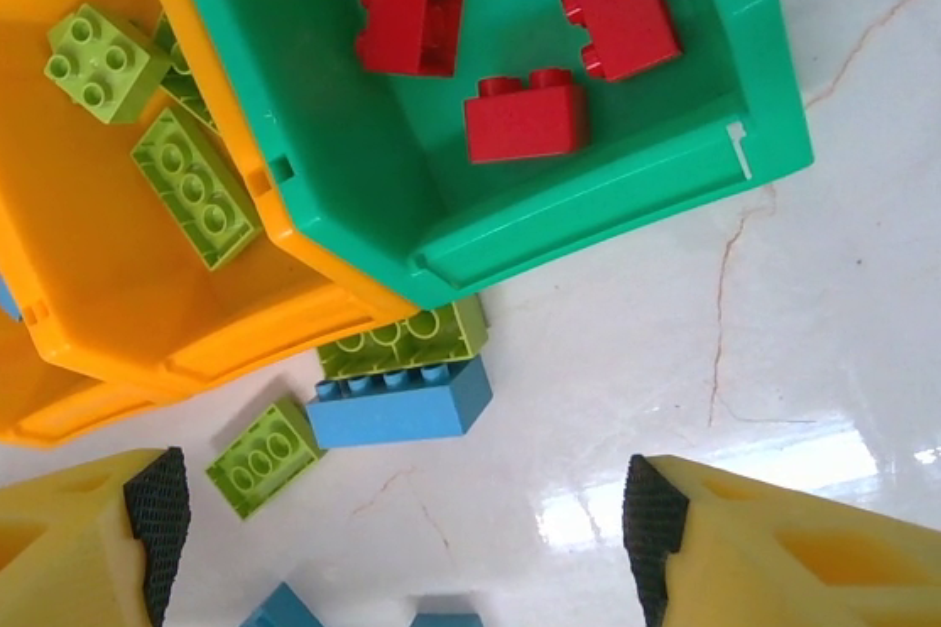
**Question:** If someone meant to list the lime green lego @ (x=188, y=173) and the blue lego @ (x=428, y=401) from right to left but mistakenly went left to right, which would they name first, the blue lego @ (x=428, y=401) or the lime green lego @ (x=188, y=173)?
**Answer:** the lime green lego

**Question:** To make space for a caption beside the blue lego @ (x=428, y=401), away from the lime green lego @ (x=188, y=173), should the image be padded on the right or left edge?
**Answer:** right

